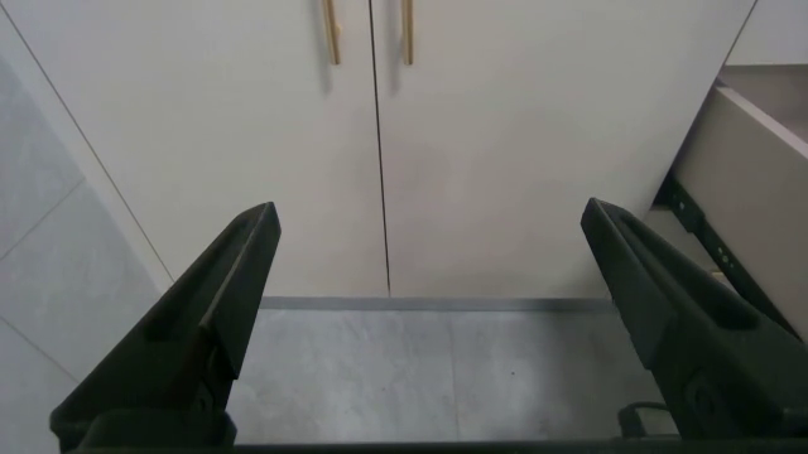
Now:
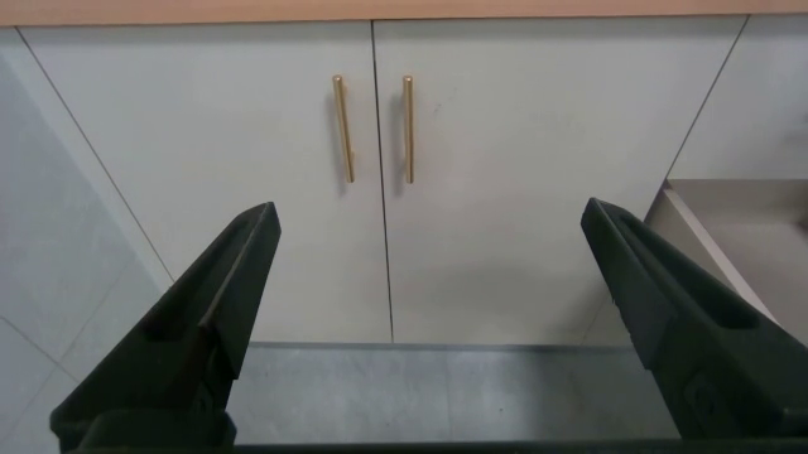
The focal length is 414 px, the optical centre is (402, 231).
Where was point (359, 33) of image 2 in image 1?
out of view
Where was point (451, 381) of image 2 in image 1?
[455, 343]
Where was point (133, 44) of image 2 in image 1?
out of view
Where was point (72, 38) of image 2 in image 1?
out of view
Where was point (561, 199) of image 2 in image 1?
[592, 97]
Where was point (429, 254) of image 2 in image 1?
[432, 175]
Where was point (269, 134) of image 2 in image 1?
out of view
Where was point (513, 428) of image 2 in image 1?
[525, 393]
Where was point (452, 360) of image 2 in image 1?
[457, 320]
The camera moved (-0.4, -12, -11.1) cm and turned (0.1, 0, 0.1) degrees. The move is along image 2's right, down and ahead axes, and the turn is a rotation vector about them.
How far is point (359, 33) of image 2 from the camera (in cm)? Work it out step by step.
Same point in image 1: out of view, so can't triangulate
Estimated depth ≈ 45.5 cm
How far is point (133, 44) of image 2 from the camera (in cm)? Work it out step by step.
Same point in image 1: out of view, so can't triangulate
Estimated depth ≈ 46.4 cm
